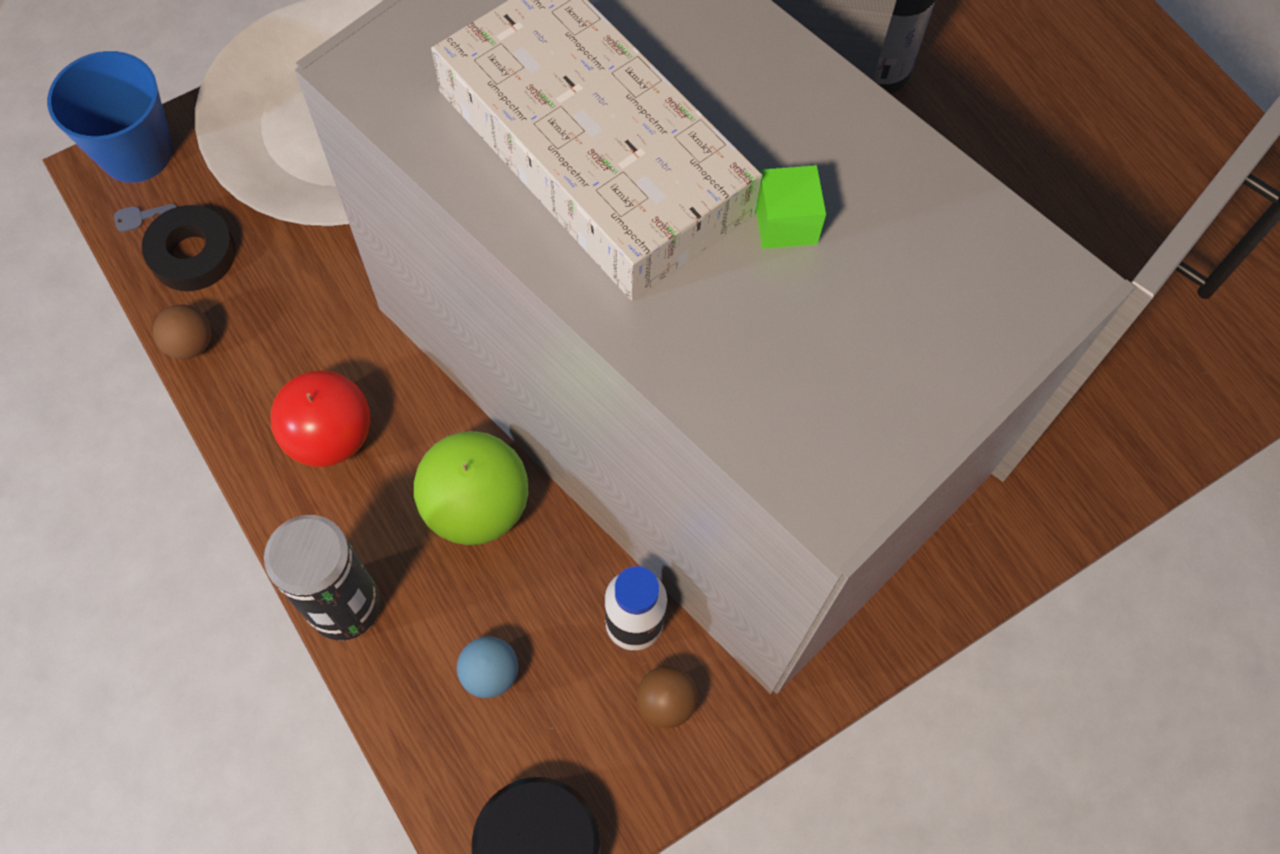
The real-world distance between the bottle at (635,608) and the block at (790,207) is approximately 29.8 cm.
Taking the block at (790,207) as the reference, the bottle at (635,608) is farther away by 15.8 cm.
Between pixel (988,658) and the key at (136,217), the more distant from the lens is pixel (988,658).
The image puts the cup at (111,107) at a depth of 106.9 cm.
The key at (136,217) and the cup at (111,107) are 9.9 cm apart.
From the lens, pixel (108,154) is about 102.0 cm away.
